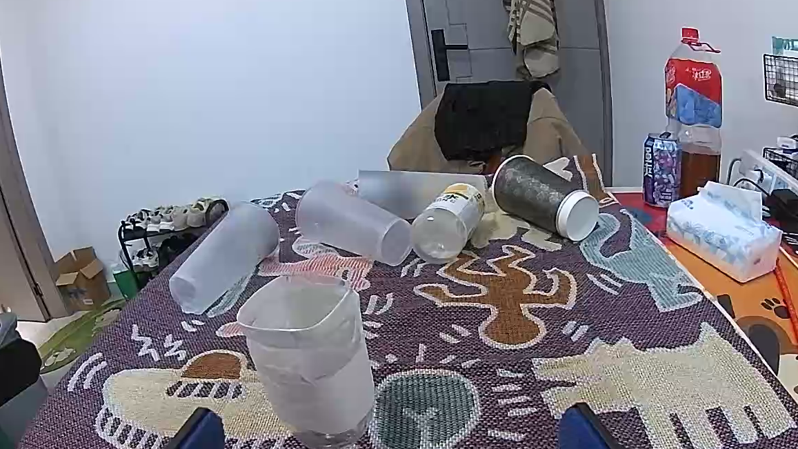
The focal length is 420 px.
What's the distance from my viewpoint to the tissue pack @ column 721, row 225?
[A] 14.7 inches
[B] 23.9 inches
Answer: [A]
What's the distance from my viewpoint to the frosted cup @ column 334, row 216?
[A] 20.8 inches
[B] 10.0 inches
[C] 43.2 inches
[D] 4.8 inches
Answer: [A]
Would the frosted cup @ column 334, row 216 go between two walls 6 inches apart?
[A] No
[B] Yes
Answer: [B]
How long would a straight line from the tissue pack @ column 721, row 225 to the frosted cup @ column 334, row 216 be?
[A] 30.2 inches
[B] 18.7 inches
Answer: [B]
